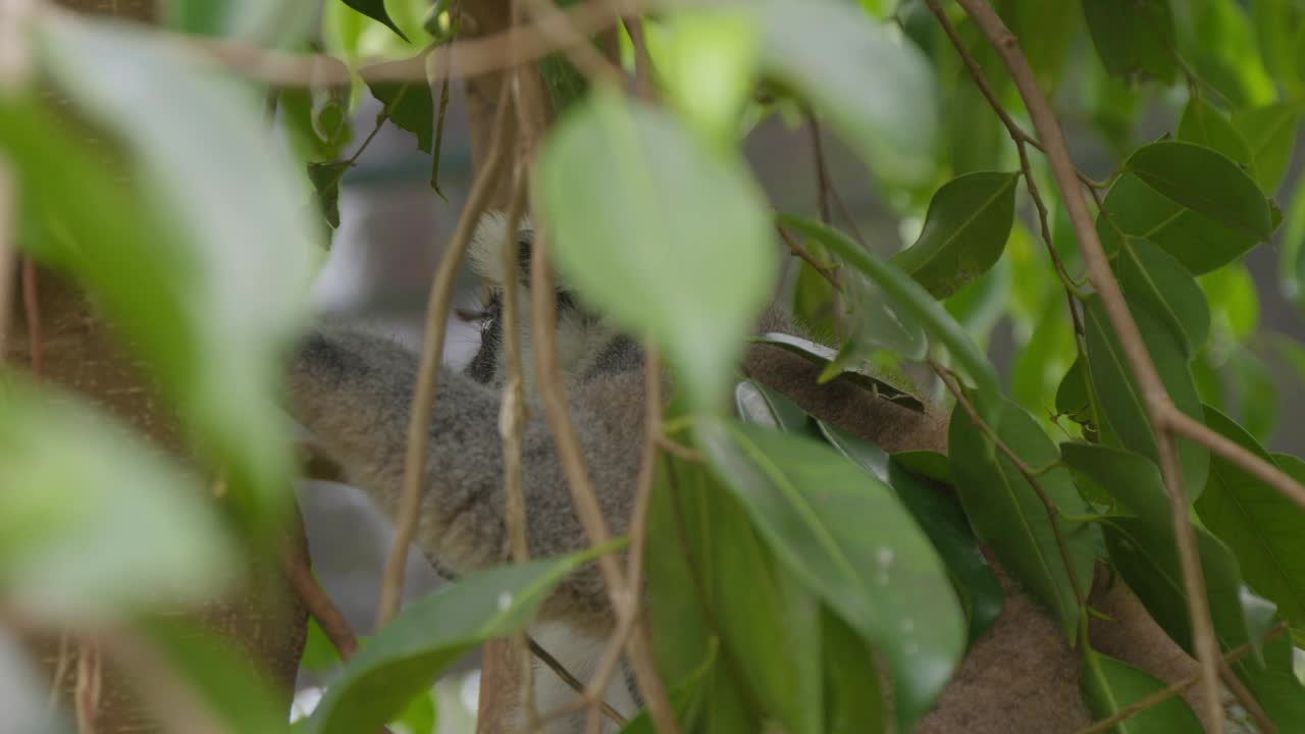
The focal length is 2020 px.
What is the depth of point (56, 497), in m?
0.489
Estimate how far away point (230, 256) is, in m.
0.500
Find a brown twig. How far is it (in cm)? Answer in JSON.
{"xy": [514, 422], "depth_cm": 70.3}
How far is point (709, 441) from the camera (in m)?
0.656
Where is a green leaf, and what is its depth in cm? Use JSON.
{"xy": [180, 236], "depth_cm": 50.4}
